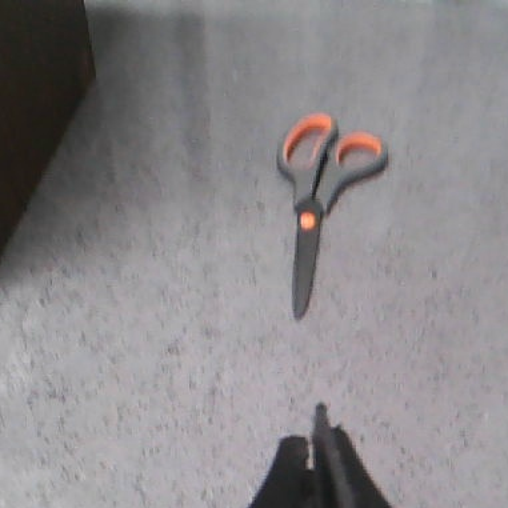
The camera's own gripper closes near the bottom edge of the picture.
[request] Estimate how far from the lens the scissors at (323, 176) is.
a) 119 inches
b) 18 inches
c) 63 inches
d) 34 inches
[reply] b
